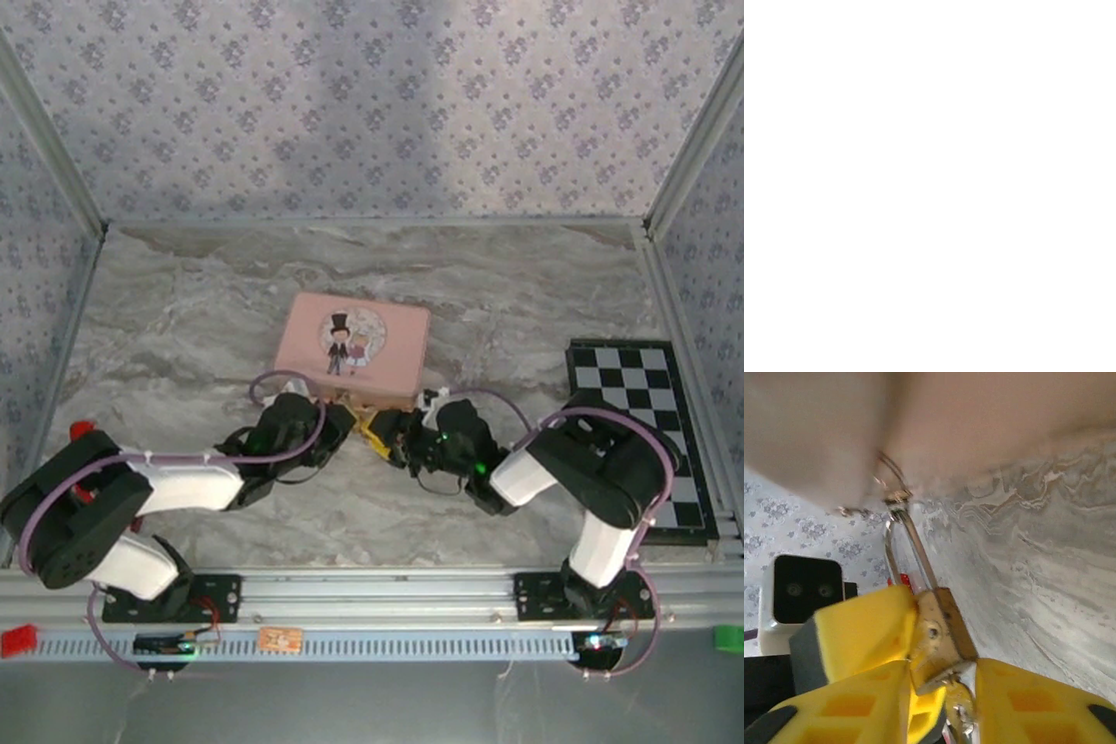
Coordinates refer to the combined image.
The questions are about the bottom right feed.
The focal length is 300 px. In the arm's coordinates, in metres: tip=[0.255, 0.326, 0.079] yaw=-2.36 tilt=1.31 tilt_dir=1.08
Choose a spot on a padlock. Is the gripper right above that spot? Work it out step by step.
Padlock: pixel (941, 634)
Where the gripper would land: (942, 673)
Gap right in the picture ≈ -0.009 m
Gap up in the picture ≈ 0.008 m
Picture right, in the arm's axes = (cos(yaw), sin(yaw)) = (cos(-2.36), sin(-2.36)) = (-0.710, -0.704)
Picture up, in the arm's axes = (-sin(yaw), cos(yaw)) = (0.704, -0.710)
Move = gap right · picture right + gap up · picture up = -0.009 · (-0.710, -0.704) + 0.008 · (0.704, -0.710) = (0.012, 0.001) m
New position = tip + move = (0.255, 0.326) + (0.012, 0.001) = (0.267, 0.327) m
Length of the move = √(0.012² + 0.001²) = 0.012 m
Lined up (within 0.02 m)? 0.012 < 0.02, so yes
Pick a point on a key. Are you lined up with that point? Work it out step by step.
Key: pixel (958, 713)
Where the gripper would land: (942, 673)
Gap right in the picture ≈ 0.009 m
Gap up in the picture ≈ -0.011 m
Picture right, in the arm's axes = (cos(yaw), sin(yaw)) = (cos(-2.36), sin(-2.36)) = (-0.710, -0.704)
Picture up, in the arm's axes = (-sin(yaw), cos(yaw)) = (0.704, -0.710)
Move = gap right · picture right + gap up · picture up = 0.009 · (-0.710, -0.704) + (-0.011) · (0.704, -0.710) = (-0.014, 0.001) m
New position = tip + move = (0.255, 0.326) + (-0.014, 0.001) = (0.241, 0.327) m
Length of the move = √((-0.014)² + 0.001²) = 0.014 m
Lined up (within 0.02 m)? 0.014 < 0.02, so yes
